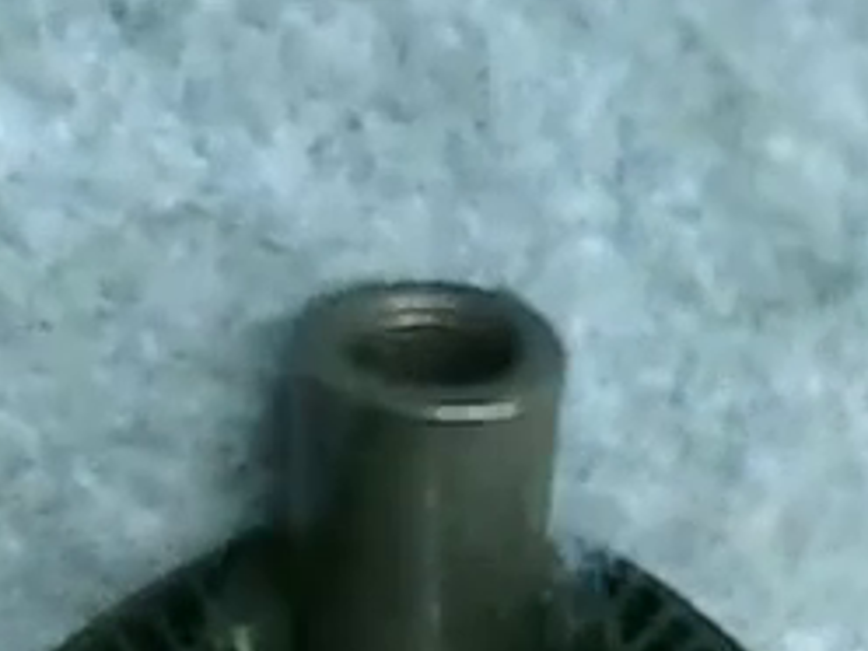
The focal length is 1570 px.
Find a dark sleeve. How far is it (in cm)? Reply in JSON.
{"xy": [425, 477], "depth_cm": 9.8}
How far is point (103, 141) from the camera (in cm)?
10.5
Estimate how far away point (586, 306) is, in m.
0.11
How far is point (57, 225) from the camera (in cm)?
10.7
